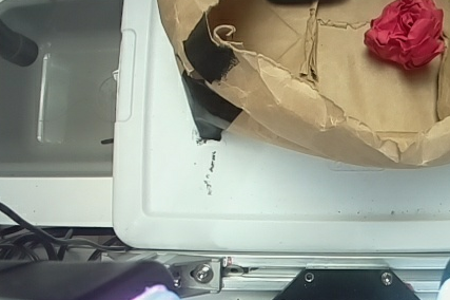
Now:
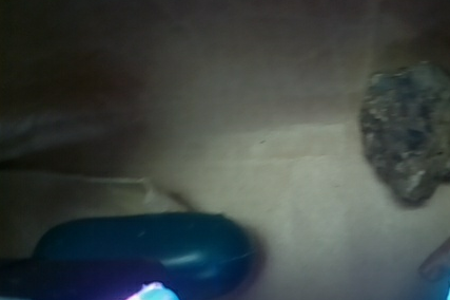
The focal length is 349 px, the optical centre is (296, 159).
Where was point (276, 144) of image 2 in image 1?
out of view
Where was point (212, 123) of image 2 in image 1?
out of view
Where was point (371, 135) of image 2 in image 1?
out of view
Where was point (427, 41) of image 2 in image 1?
out of view
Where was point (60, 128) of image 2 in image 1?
out of view
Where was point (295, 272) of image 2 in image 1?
out of view
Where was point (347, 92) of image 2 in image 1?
out of view
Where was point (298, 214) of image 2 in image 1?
out of view
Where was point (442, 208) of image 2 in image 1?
out of view
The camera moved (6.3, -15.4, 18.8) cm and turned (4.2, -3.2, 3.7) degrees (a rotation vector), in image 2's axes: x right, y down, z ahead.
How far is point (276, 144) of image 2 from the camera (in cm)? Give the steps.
In image 1: out of view, so can't triangulate
Depth ≈ 11.6 cm
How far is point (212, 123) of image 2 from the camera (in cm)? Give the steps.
In image 1: out of view, so can't triangulate
Depth ≈ 11.7 cm
